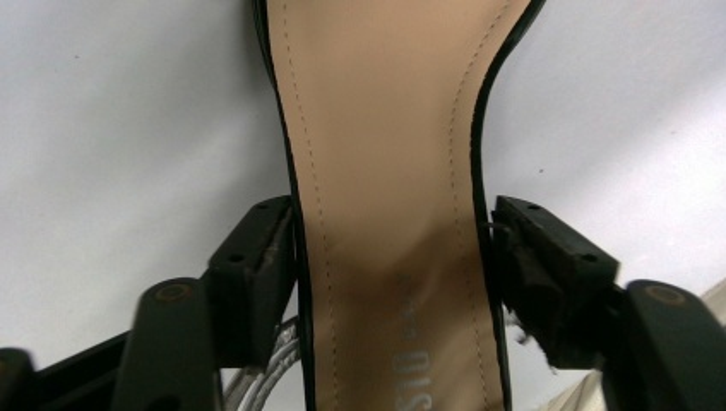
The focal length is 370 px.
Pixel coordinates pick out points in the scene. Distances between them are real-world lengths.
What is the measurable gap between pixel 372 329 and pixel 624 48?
123 mm

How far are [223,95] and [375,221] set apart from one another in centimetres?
6.7

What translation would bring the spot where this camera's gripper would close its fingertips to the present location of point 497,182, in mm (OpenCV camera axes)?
(38, -16, 18)

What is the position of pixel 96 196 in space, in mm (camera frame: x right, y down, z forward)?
(-88, -3, 122)

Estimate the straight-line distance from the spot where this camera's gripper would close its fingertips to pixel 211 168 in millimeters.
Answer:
63

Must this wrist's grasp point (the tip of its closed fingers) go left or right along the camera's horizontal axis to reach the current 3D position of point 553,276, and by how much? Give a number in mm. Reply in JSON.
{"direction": "right", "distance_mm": 28}

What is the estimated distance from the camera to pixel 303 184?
0.087 m

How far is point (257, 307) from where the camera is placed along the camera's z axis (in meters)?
0.069

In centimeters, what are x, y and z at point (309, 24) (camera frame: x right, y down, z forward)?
(-1.3, -4.3, 8.7)

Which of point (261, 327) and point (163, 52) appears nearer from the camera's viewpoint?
point (261, 327)

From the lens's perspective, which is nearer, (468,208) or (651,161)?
(468,208)

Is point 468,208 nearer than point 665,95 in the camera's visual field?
Yes

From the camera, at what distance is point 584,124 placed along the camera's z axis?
0.421 feet

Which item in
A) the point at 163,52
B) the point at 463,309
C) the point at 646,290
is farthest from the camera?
the point at 163,52

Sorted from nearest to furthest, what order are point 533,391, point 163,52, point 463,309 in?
point 463,309 → point 163,52 → point 533,391

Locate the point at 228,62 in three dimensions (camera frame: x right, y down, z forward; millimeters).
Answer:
(-42, -44, 114)

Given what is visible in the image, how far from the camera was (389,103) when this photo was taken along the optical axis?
0.290 feet

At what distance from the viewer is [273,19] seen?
88 millimetres

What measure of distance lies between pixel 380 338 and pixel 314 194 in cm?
3.7

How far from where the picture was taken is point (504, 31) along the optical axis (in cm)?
9.0

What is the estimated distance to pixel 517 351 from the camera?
15.1cm

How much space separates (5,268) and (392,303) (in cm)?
13.4

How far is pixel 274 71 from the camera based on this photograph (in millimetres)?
88

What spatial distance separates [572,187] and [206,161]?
129 mm

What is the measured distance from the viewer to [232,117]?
0.119 meters

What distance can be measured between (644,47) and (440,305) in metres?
0.113

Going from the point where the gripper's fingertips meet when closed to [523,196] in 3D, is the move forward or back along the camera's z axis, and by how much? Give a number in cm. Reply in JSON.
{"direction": "forward", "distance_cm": 2.0}
